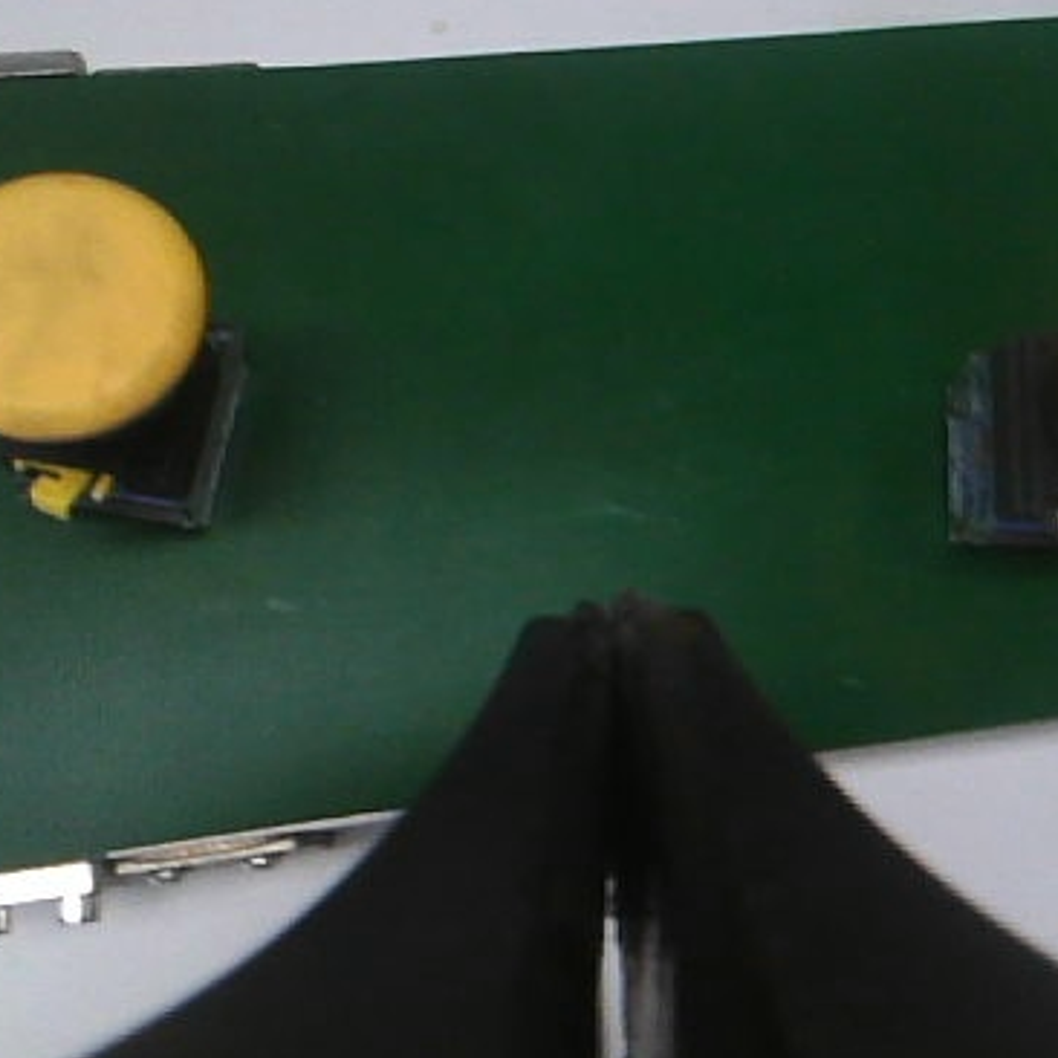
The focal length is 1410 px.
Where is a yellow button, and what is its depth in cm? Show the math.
Pixel: (56, 302)
Opposite edges: (56, 174), (56, 437)
Apparent span = 437 - 174 = 263 px
True span: about 3.7 cm
Depth = focal length * true span / apparent span = 1410 * 3.7 / 263 = 19.8 cm
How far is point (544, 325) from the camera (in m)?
0.277
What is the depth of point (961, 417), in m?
0.268
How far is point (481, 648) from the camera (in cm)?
25.7
